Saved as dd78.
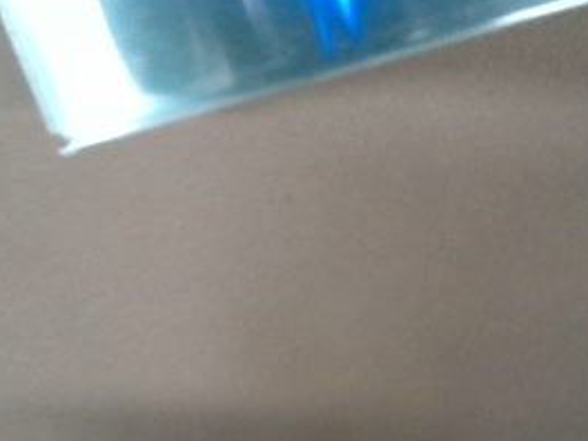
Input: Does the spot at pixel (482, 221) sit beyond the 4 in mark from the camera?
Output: yes
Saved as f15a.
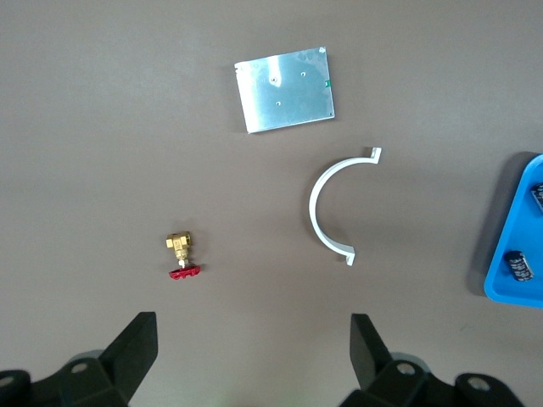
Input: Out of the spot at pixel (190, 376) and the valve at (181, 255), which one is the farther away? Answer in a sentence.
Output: Of the spot at pixel (190, 376) and the valve at (181, 255), the more distant from the viewpoint is the spot at pixel (190, 376).
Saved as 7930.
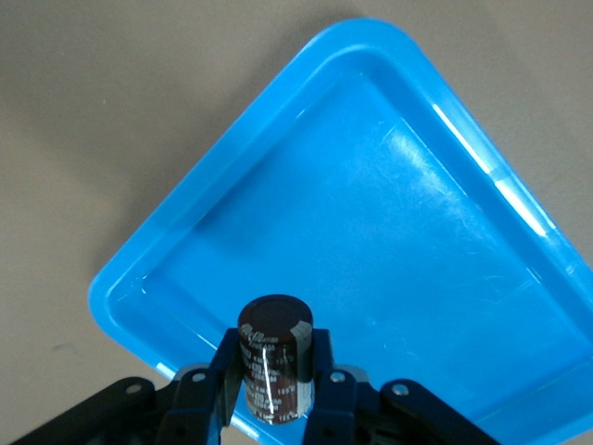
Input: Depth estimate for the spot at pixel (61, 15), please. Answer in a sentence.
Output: The z-distance from the camera to the spot at pixel (61, 15) is 7.8 in.
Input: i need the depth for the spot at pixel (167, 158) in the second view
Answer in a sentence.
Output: In camera coordinates, the spot at pixel (167, 158) in the second view has a depth of 20.9 in.
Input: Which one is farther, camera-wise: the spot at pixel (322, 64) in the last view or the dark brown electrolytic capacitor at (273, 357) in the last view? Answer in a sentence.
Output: Checking the spot at pixel (322, 64) in the last view against the dark brown electrolytic capacitor at (273, 357) in the last view, the farther from the camera turns out to be the spot at pixel (322, 64) in the last view.
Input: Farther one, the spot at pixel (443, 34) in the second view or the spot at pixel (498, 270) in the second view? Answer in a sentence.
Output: As for the spot at pixel (443, 34) in the second view and the spot at pixel (498, 270) in the second view, the farther away is the spot at pixel (498, 270) in the second view.
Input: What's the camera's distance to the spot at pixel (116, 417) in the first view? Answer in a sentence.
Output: The distance from the camera to the spot at pixel (116, 417) in the first view is 6.7 in.
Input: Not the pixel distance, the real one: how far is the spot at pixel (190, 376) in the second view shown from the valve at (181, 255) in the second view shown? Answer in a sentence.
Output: A string stretched from the spot at pixel (190, 376) in the second view shown to the valve at (181, 255) in the second view shown would measure 10.4 in.
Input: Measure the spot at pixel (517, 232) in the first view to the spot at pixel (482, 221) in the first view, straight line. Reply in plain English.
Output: Straight-line distance, the spot at pixel (517, 232) in the first view to the spot at pixel (482, 221) in the first view: 0.3 in.
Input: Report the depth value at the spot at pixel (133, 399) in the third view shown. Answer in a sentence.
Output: The camera's distance to the spot at pixel (133, 399) in the third view shown comes out to 4.1 in.
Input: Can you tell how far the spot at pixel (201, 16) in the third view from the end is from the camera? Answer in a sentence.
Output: Looking through the camera, the spot at pixel (201, 16) in the third view from the end is about 4.1 in away.
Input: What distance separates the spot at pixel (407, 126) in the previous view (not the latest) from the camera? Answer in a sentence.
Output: From the lens, the spot at pixel (407, 126) in the previous view (not the latest) is about 20.6 in away.
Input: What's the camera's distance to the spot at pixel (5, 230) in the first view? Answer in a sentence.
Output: The camera is separated from the spot at pixel (5, 230) in the first view by 6.3 in.
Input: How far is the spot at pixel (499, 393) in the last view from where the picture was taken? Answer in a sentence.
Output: The estimated depth of the spot at pixel (499, 393) in the last view from the camera is 11.5 in.
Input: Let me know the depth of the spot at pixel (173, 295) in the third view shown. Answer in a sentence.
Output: The spot at pixel (173, 295) in the third view shown sits 10.4 in from the camera.
